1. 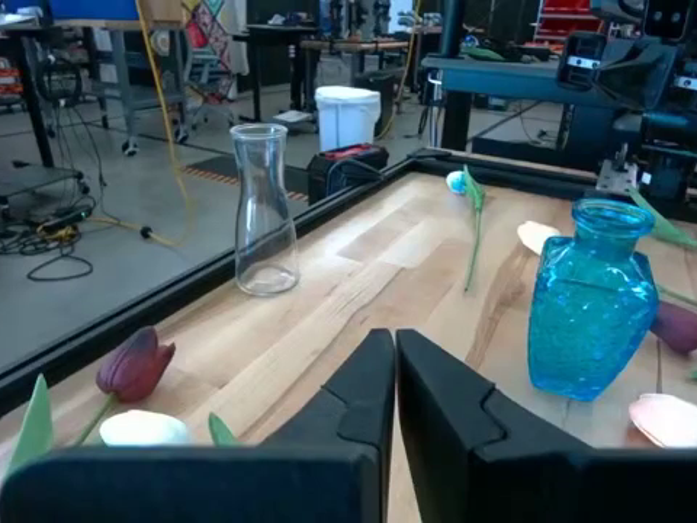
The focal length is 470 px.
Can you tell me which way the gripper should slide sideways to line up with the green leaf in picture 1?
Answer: left
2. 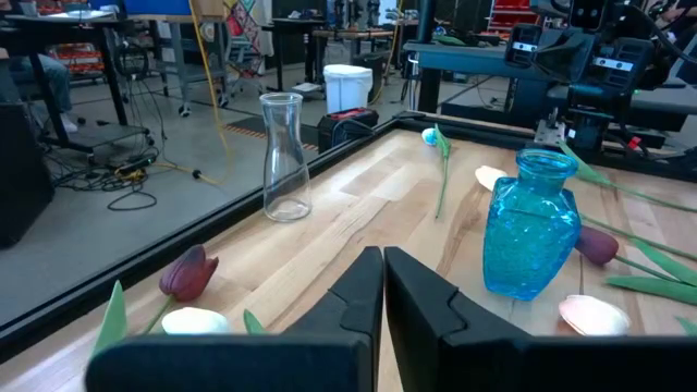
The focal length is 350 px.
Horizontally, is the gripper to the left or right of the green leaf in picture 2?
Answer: right
